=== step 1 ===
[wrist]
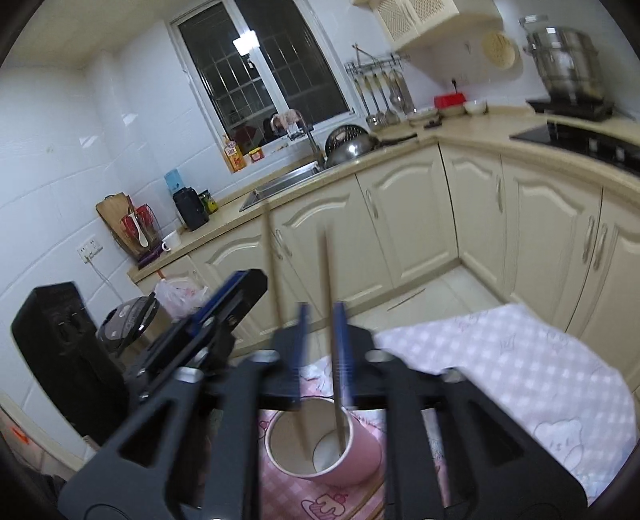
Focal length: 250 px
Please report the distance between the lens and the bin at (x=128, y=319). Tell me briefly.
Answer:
Approximately 63.9 centimetres.
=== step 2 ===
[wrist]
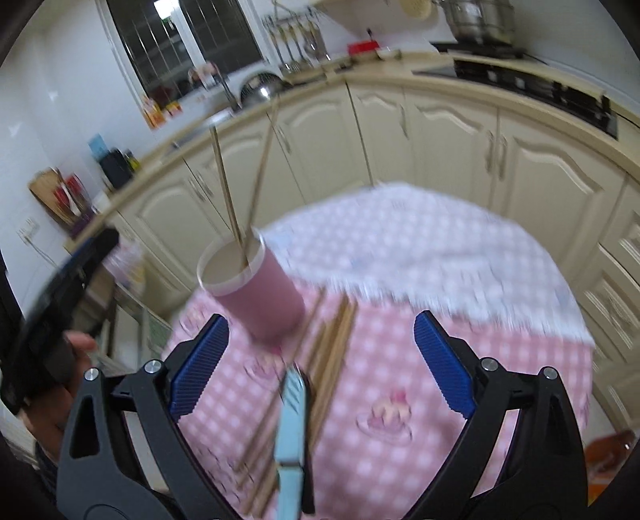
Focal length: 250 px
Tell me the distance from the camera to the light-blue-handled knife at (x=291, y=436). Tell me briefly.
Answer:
Estimated at 17.7 centimetres.
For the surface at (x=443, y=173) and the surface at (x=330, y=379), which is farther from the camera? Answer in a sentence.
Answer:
I think the surface at (x=443, y=173).
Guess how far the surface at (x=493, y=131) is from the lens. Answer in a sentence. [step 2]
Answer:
The surface at (x=493, y=131) sits about 52.8 centimetres away.
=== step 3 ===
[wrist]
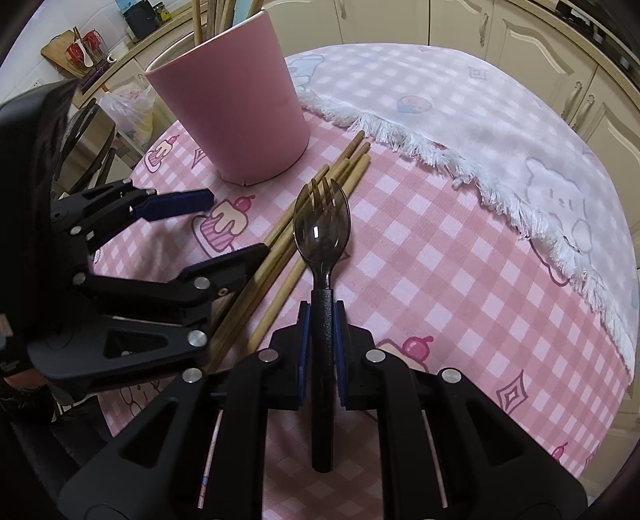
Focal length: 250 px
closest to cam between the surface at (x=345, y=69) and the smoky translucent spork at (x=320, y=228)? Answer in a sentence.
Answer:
That would be the smoky translucent spork at (x=320, y=228).
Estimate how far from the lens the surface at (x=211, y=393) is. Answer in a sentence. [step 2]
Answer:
The surface at (x=211, y=393) sits about 24.6 centimetres away.
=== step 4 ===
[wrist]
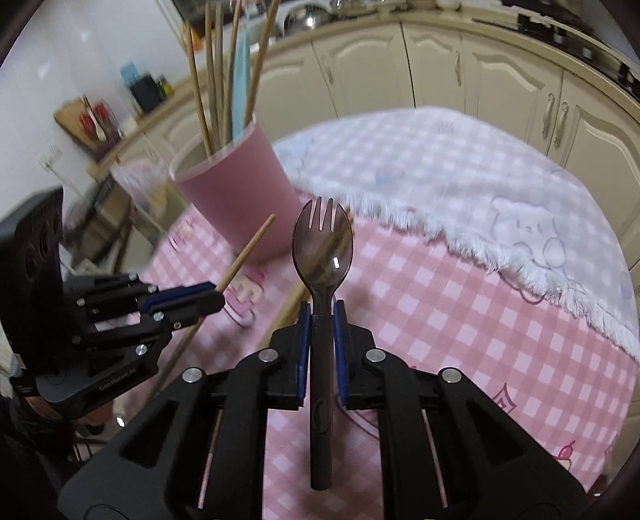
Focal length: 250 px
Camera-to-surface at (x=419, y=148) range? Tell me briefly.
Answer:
Somewhere near 24.5 centimetres.
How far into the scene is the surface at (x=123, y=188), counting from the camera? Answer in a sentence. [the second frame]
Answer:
It's 99.9 centimetres away.
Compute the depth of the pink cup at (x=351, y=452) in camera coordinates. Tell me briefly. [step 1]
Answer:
Roughly 14.0 centimetres from the viewpoint.
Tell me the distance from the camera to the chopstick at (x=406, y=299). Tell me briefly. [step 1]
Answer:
Somewhere near 131.1 centimetres.
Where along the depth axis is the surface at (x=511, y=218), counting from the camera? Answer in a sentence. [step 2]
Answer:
It's about 62.9 centimetres away.
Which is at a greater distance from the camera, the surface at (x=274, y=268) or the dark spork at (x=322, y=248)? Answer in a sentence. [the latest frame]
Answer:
The surface at (x=274, y=268) is further.
